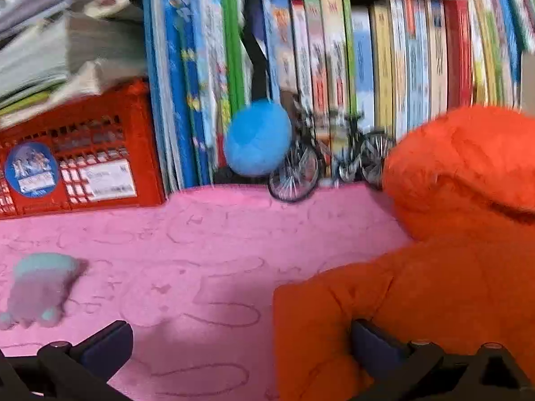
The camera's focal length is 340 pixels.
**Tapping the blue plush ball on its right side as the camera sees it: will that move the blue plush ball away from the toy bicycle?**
yes

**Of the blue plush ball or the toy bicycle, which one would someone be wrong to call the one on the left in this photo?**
the toy bicycle

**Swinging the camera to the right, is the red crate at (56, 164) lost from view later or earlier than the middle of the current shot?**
earlier

